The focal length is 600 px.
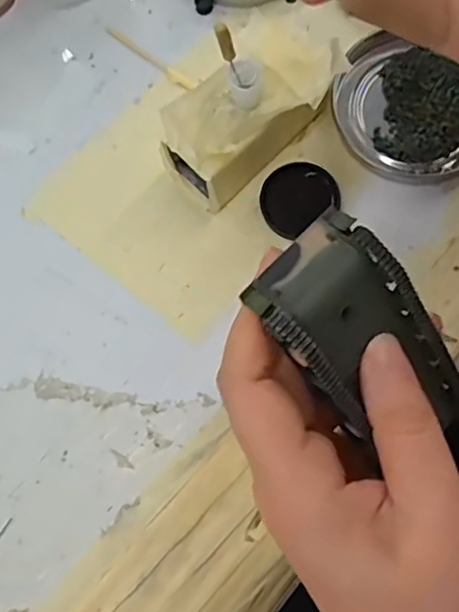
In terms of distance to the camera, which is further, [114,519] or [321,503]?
[114,519]

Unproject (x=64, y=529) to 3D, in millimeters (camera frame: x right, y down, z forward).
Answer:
(-70, 96, 256)

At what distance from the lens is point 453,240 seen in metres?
0.273

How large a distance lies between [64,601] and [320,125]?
0.788 feet

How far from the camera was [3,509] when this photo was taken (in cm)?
26.1

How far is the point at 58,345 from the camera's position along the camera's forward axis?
27.7cm

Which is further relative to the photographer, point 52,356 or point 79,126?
point 79,126

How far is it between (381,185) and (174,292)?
0.109m

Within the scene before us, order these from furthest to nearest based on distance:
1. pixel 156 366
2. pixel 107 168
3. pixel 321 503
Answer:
pixel 107 168, pixel 156 366, pixel 321 503

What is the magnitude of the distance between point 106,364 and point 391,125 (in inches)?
6.90

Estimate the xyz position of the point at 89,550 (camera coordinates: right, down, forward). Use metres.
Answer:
(-0.058, 0.103, 0.251)

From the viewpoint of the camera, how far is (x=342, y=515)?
6.88 inches

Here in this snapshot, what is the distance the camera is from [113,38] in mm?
317

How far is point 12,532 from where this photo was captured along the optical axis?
0.848 ft

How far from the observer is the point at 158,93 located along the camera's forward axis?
0.306 m

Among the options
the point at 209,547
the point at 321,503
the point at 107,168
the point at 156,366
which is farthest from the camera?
the point at 107,168

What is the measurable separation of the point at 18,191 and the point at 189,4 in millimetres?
128

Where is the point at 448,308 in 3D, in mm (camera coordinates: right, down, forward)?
(98, 2, 265)

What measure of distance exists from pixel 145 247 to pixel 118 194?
0.102ft

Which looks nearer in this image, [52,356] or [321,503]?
[321,503]

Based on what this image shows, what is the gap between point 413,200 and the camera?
0.922 ft

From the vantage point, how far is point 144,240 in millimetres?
286

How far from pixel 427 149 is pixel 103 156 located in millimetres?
154
